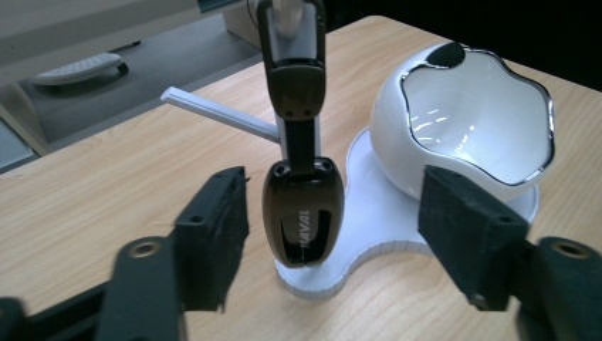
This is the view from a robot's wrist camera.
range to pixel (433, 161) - 19.8 centimeters.
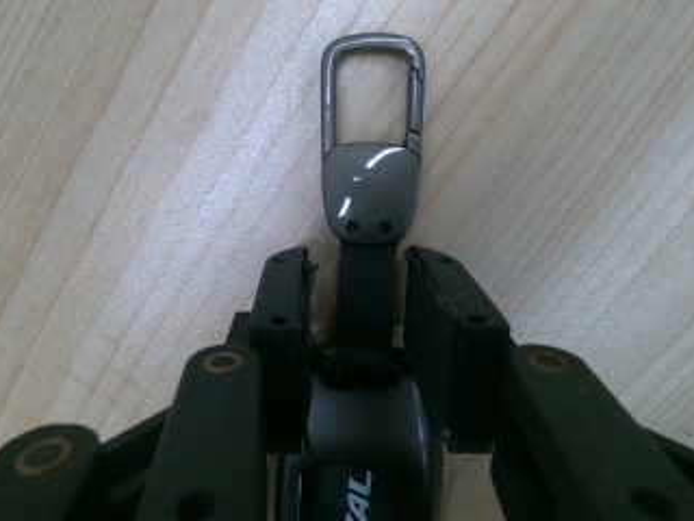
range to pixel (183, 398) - 6.0 centimeters.
